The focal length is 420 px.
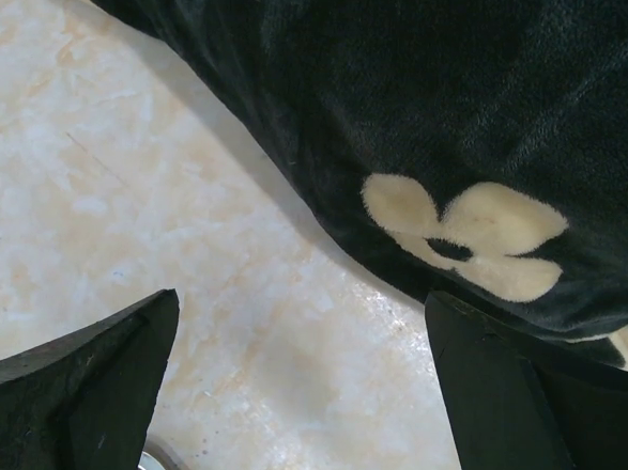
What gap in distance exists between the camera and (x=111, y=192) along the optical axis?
0.314m

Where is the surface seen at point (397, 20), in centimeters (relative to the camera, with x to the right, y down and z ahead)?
(2.8, -7.3, 14.4)

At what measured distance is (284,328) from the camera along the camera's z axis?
0.301 m

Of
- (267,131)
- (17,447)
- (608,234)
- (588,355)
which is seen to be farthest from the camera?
(588,355)

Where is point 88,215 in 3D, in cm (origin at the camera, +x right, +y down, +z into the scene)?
(-16.8, -1.5, 31.0)

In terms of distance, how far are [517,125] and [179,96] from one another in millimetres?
270

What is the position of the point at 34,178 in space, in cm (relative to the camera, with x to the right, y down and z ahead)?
(-21.1, -4.2, 31.3)

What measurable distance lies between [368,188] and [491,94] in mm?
81

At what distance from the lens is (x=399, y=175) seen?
184mm

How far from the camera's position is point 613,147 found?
5.01 inches

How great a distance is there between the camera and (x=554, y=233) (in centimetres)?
16.4

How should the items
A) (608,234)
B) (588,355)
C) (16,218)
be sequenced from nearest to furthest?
(608,234) < (588,355) < (16,218)

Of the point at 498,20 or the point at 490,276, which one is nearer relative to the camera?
the point at 498,20

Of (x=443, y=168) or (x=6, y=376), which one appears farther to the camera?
(x=443, y=168)

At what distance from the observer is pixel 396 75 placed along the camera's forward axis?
15.2 centimetres

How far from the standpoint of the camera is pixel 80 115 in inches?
12.79

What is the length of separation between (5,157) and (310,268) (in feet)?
0.808

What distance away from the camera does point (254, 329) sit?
30.0 centimetres

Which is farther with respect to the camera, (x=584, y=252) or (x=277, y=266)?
(x=277, y=266)

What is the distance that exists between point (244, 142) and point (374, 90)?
0.604 ft

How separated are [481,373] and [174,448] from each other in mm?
252

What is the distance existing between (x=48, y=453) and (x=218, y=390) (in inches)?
8.94

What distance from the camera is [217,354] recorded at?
0.970 ft
